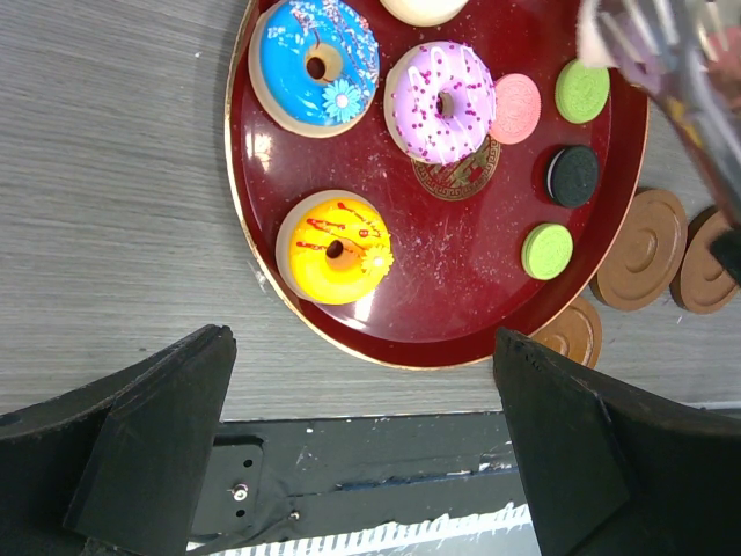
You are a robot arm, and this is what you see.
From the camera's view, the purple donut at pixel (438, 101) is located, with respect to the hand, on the right.
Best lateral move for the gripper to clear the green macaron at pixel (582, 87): left.
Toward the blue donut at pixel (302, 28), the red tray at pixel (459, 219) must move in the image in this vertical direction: up.
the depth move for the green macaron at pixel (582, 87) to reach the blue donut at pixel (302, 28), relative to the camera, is closer
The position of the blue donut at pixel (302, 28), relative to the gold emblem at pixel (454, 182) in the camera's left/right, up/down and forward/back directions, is 89 millimeters left, 54 millimeters up and 92 millimeters back.
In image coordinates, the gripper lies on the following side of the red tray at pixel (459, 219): left.
